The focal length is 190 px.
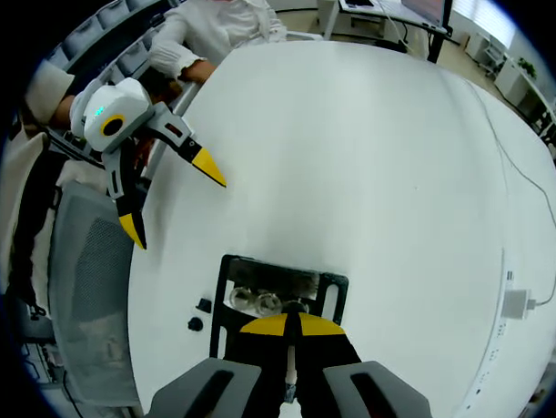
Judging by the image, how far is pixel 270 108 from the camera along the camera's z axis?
26.8 cm

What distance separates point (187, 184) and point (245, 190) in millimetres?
94

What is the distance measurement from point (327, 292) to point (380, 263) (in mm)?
64

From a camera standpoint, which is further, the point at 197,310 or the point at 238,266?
the point at 197,310

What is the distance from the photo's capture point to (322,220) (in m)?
0.20

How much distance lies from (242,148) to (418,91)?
328mm

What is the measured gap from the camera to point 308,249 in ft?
0.64

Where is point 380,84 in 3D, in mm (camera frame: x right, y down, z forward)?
(173, -222, 249)

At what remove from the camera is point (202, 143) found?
0.28 m

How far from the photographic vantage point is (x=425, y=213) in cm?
17.6

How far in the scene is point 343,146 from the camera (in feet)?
0.73

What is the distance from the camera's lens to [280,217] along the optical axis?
0.21 m

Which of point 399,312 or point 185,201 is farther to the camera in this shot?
point 185,201

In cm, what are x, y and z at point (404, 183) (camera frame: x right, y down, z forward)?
(14.9, -3.3, 19.2)

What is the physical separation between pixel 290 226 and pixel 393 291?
0.13 m

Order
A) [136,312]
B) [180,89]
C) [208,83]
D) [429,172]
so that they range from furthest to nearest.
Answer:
[180,89], [208,83], [136,312], [429,172]

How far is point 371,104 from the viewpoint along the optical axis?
23.7cm

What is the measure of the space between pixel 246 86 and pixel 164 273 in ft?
1.10

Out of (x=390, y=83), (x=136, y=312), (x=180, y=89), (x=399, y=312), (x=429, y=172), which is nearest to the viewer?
(x=399, y=312)

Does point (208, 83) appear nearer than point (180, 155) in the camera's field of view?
No

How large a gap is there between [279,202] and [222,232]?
0.08 meters

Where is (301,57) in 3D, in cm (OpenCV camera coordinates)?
(4.3, -31.7, 31.0)

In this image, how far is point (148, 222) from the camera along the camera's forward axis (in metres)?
0.25
